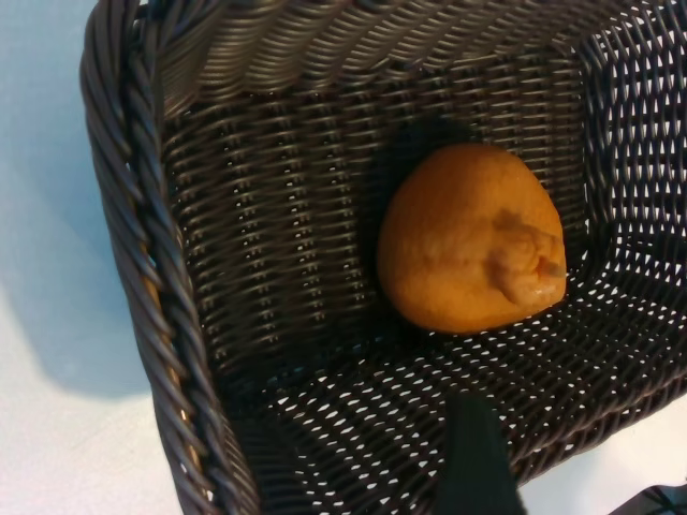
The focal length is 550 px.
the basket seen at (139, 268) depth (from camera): 98mm
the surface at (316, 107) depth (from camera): 154mm
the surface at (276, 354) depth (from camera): 161mm
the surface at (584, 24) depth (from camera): 186mm
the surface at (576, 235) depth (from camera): 216mm
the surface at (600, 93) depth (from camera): 201mm
